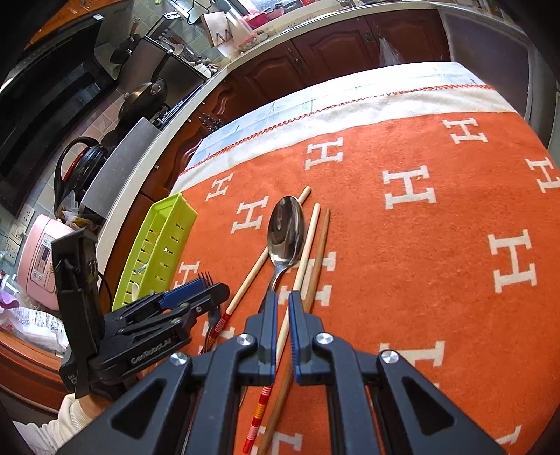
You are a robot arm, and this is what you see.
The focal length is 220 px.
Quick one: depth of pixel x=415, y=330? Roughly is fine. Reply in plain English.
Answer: 110 millimetres.
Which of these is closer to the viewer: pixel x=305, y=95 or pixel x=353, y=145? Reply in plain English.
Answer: Pixel x=353, y=145, I think.
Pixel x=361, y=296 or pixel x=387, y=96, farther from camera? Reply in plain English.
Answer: I think pixel x=387, y=96.
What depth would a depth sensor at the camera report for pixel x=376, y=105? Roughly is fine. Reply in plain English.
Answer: It's about 224 millimetres away.
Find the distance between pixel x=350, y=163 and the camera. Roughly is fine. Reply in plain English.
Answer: The camera is 203 millimetres from pixel x=350, y=163.
